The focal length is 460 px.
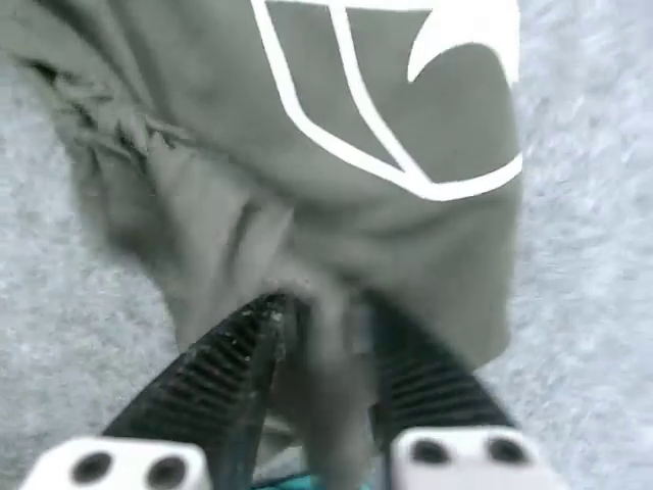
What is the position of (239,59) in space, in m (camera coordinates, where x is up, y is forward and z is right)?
(0.048, 0.125, -0.022)

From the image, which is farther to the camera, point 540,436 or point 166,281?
point 540,436

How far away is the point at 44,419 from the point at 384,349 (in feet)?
0.577

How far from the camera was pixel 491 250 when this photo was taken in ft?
0.481

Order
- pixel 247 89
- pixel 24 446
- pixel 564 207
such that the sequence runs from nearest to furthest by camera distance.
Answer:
pixel 247 89 < pixel 564 207 < pixel 24 446

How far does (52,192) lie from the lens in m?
0.154

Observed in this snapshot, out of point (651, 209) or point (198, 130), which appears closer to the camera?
point (198, 130)

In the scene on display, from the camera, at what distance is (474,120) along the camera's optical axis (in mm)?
130

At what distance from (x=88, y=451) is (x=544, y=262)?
155 millimetres

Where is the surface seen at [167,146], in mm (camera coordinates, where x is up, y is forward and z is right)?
(27, 137, -45)

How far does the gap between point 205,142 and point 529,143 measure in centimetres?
10.1

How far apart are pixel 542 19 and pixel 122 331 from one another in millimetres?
178

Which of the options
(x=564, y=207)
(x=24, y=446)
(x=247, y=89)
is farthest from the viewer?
(x=24, y=446)

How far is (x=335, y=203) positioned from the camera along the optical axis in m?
0.141

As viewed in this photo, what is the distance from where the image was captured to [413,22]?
122 mm

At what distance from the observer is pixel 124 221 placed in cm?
15.0

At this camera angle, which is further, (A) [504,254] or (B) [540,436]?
(B) [540,436]

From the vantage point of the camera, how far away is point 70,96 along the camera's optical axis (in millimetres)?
132

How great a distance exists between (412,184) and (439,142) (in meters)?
0.014

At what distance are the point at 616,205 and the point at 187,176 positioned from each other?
143 millimetres

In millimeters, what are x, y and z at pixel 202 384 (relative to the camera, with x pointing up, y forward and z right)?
(-29, 94, -24)

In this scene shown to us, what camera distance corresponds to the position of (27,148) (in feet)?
0.483

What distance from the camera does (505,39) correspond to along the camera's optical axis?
0.128m
